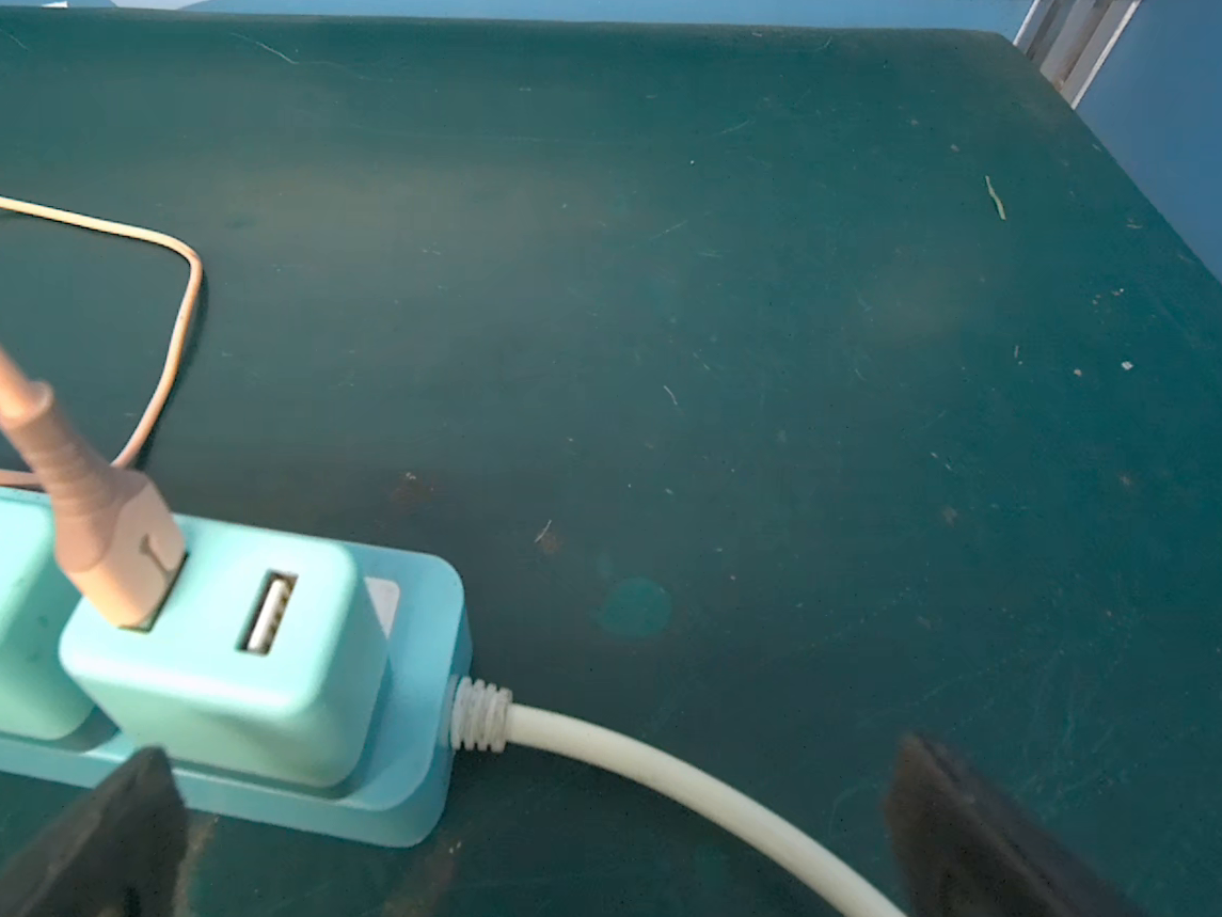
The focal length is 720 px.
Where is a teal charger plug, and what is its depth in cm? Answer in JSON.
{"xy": [250, 677], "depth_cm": 11.0}
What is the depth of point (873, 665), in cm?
18.7
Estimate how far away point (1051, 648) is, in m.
0.192
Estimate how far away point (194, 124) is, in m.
0.337
